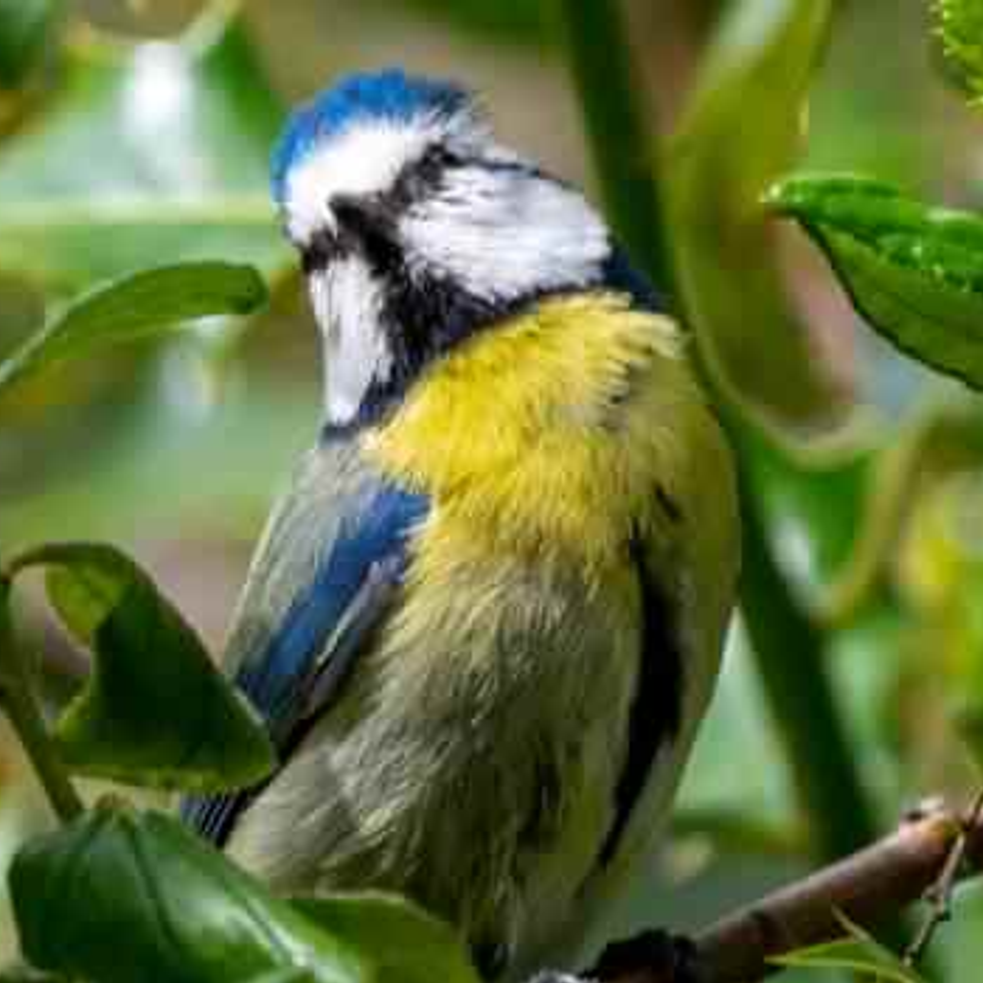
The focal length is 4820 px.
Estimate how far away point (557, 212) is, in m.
0.478
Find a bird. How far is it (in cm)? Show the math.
Location: (478, 543)
Opposite edges: (462, 88), (487, 981)
Span in pixels = √((487 − 462)² + (981 − 88)²) = 893 px
Physical span ≈ 8.2 cm
Depth = focal length × physical span / span in pixels = 4820 × 8.2 / 893 = 44.3 cm
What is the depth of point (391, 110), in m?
0.467
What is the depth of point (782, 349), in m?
0.460
